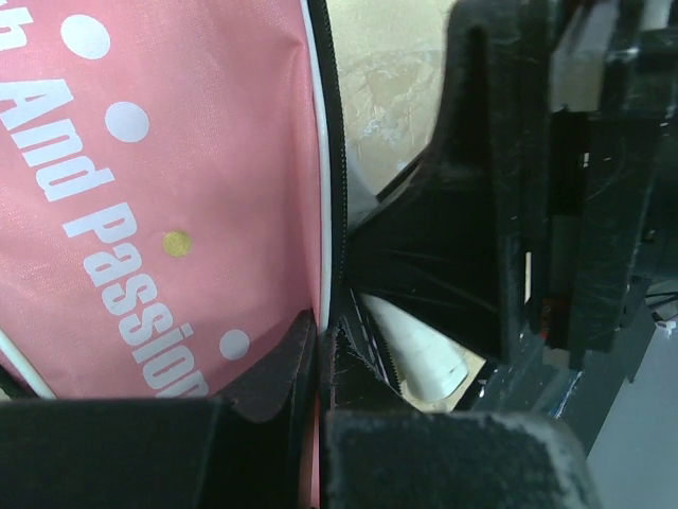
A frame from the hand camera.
1. Relative to the camera, is the surface at (235, 318) nearer than the surface at (656, 37)?
no
2. Tell me the distance from the camera to the surface at (356, 389). I need it in mm.
83 millimeters
3. Please report the distance between the lens and the surface at (206, 152). I need it in mm.
133 millimeters
